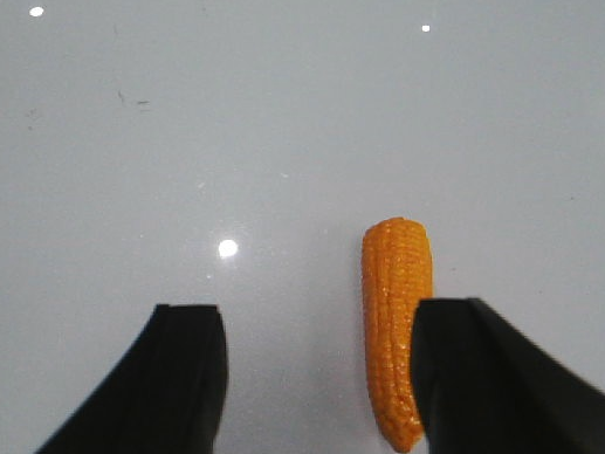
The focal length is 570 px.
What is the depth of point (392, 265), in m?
0.346
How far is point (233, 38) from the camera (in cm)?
54.4
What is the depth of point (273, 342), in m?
0.361
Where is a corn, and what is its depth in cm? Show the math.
Pixel: (396, 256)
Edges: (397, 218), (397, 451)
Apparent span = 451 - 218 = 233 px
True span ≈ 13.4 cm
Distance from the camera = focal length · true span / apparent span = 570 · 13.4 / 233 = 32.8 cm
